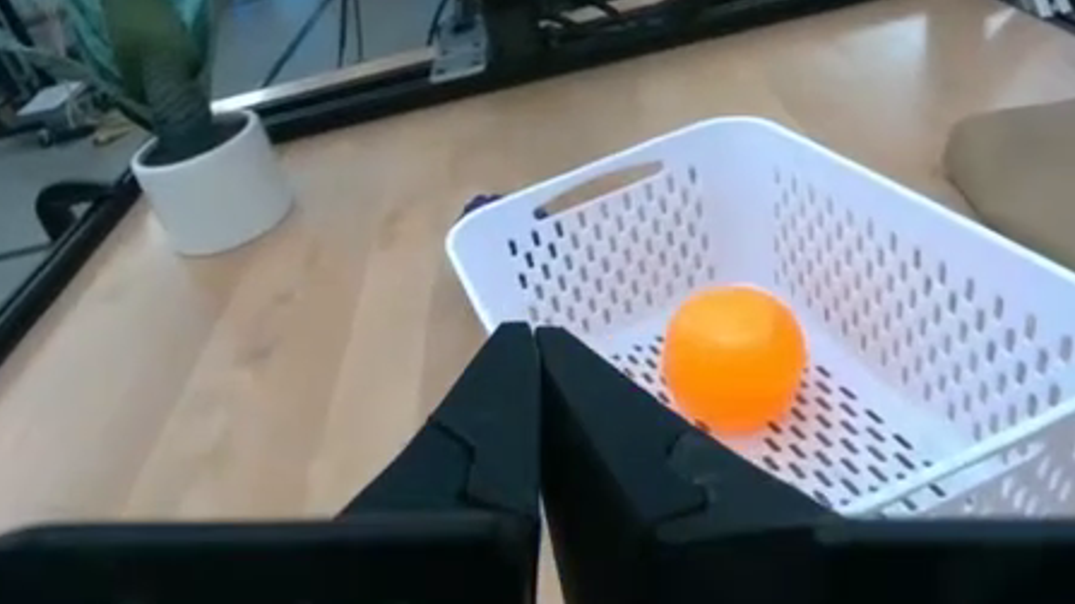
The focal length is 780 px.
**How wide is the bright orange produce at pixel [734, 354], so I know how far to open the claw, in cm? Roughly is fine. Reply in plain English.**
The bright orange produce at pixel [734, 354] has a width of 5 centimetres.

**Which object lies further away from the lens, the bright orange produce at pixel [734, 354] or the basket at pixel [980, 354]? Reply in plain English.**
Ranking the bright orange produce at pixel [734, 354] and the basket at pixel [980, 354] by depth, the farther comes out as the bright orange produce.

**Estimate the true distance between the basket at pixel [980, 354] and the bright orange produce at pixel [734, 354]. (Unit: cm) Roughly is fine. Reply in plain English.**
The estimated distance from the bright orange produce at pixel [734, 354] to the basket at pixel [980, 354] is 7 centimetres.

